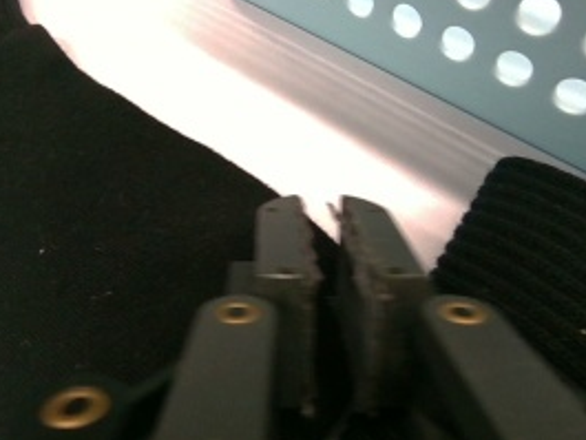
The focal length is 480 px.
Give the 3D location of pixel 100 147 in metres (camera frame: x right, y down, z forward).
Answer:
(-0.047, -0.018, 0.116)

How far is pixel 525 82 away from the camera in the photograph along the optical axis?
116 millimetres

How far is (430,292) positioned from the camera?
7.2 cm

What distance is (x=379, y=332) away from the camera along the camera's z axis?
0.237 ft

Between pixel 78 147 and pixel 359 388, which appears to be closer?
pixel 359 388

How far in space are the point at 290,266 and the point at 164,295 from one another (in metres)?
0.029

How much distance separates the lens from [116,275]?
0.301 ft

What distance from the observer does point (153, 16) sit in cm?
16.5

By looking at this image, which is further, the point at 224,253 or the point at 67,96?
the point at 67,96

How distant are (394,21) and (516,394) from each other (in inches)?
4.11

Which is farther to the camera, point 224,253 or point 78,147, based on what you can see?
point 78,147

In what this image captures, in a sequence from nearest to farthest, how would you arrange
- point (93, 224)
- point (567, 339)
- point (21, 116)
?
1. point (567, 339)
2. point (93, 224)
3. point (21, 116)

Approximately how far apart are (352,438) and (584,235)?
0.051 m

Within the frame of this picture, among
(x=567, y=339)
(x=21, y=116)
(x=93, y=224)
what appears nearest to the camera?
(x=567, y=339)

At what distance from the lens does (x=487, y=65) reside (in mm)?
120

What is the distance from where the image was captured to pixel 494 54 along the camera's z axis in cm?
11.6

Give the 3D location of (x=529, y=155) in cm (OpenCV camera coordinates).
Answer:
(6.3, -1.7, 12.8)

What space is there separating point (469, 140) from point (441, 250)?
0.123 ft

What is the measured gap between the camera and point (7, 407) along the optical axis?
8.3 centimetres

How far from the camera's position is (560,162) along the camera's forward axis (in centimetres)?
12.6

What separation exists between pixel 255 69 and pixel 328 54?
0.078 ft

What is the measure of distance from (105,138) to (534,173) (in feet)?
0.316

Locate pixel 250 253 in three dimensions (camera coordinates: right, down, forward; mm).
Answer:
(-8, 6, 94)
